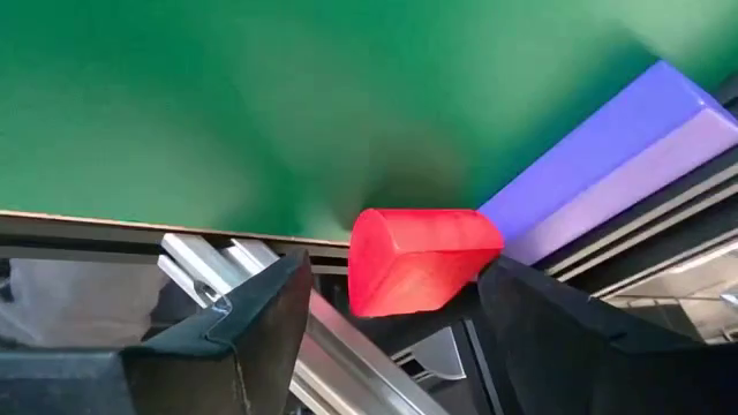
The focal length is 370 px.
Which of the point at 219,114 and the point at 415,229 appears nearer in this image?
the point at 219,114

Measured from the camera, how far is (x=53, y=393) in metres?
0.034

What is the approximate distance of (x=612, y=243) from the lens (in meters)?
0.117

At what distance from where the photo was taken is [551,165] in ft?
0.313

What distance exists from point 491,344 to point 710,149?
0.261ft

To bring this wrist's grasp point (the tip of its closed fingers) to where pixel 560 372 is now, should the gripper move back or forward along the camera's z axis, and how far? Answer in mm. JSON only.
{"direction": "back", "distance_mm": 38}

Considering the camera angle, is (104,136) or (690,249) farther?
(690,249)

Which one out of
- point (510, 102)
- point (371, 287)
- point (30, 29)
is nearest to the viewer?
point (30, 29)

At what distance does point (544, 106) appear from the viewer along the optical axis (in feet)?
0.271

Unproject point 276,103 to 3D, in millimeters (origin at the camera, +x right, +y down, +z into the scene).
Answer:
(-17, -19, 69)

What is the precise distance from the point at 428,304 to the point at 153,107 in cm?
8.8

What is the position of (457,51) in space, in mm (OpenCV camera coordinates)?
(16, -28, 66)

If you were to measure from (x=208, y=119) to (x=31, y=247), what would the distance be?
63mm

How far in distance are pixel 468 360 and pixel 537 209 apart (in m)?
0.060

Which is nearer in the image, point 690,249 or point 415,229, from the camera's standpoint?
point 415,229

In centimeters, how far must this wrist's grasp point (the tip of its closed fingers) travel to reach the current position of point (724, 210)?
9.6

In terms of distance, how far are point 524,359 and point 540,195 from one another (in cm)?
4.1

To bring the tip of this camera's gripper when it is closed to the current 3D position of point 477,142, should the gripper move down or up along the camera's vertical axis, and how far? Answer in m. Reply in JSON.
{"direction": "up", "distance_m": 0.034}

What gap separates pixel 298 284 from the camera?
3.50 inches

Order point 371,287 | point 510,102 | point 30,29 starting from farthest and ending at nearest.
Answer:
point 371,287 > point 510,102 > point 30,29

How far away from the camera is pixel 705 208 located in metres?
0.104

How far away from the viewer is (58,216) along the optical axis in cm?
8.5

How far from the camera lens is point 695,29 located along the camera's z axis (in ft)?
0.234

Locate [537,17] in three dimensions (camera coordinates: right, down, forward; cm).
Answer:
(2.9, -3.2, 6.3)

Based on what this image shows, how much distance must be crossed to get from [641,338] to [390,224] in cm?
5.3

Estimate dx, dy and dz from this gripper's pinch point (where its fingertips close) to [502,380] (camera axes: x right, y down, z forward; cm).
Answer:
(3.2, 3.7, 1.0)

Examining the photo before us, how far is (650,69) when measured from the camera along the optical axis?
0.256 feet
